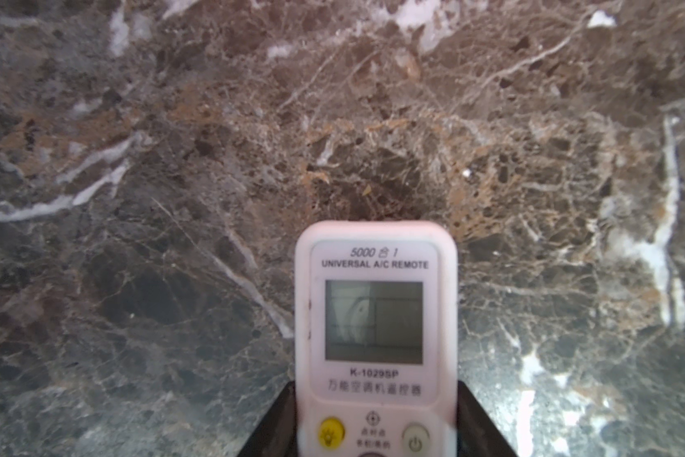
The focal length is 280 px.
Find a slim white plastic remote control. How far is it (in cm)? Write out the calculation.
Position in the image: (375, 324)
Edges: (295, 357), (456, 357)
Size in the image = 456 - 295 = 161 px
Actual size ≈ 4.7 cm
Distance from the camera = focal length · actual size / size in the image = 280 · 4.7 / 161 = 8.2 cm
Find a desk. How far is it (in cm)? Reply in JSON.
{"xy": [526, 409], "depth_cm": 10.2}
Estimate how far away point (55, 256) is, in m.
0.109
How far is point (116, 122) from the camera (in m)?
0.108
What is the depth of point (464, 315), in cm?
10.3
